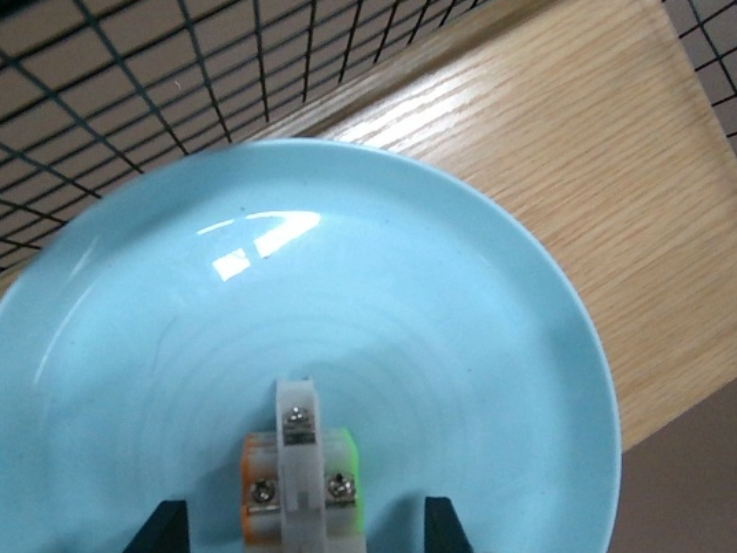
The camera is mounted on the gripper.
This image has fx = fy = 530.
Looking at this frame, how far are the fingertips from the plate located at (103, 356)? Round it. Answer in a sentence. -> The distance from the fingertips to the plate is 8 centimeters.
